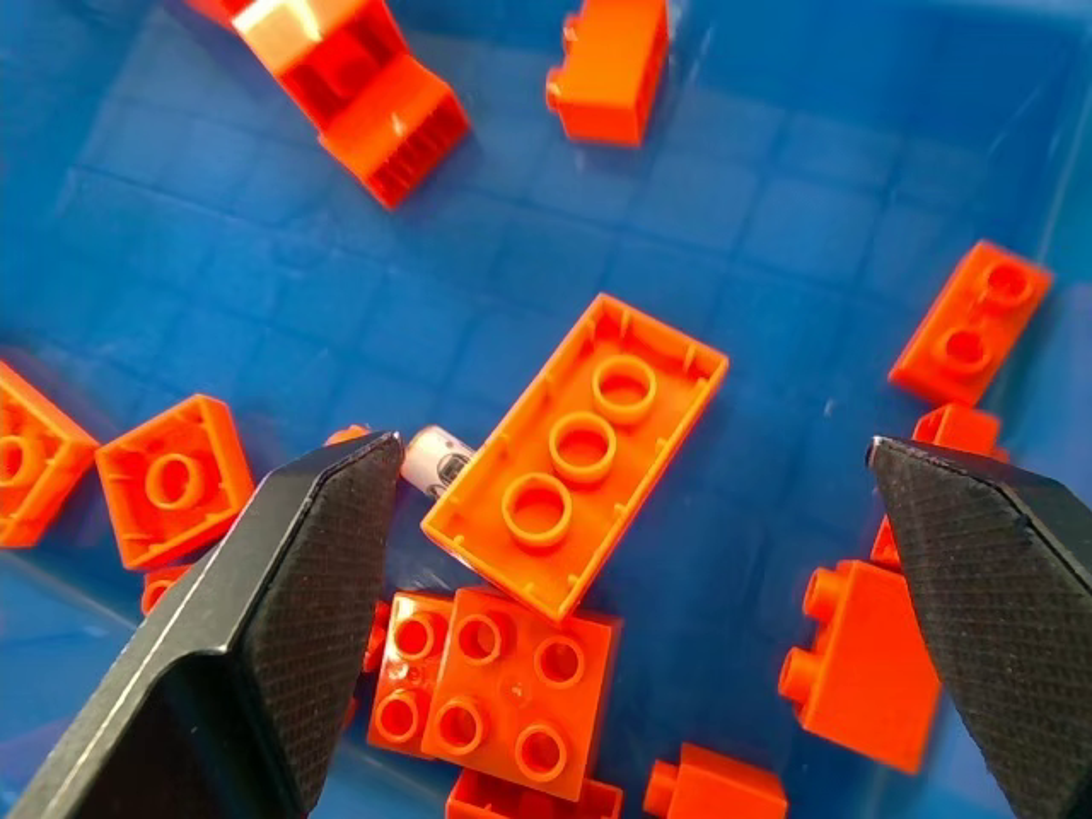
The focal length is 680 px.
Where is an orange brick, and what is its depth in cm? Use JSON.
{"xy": [577, 454], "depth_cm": 13.3}
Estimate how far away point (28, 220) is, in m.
0.202
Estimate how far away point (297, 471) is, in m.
0.081
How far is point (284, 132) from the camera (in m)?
0.191
